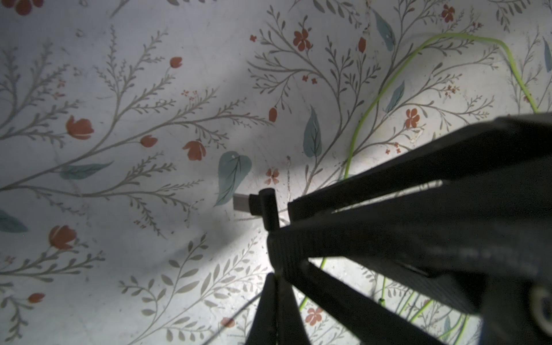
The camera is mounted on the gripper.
Input: Say the depth of pixel <140, 283>.
Output: The scene depth at pixel <140, 283> is 11.1 cm.
Input: How far is pixel <75, 333> from where the picture was taken?
Output: The estimated depth of pixel <75, 333> from the camera is 10.3 cm.
Input: how far away is pixel <116, 160> from the camera in this shot
Output: In this image, the depth of pixel <116, 160> is roughly 10.4 cm.
Input: What's the depth to pixel <231, 112>?
Output: The camera's distance to pixel <231, 112> comes out to 11.9 cm.
Input: Pixel <273, 263> nearer to the lens than pixel <90, 21>?
Output: yes
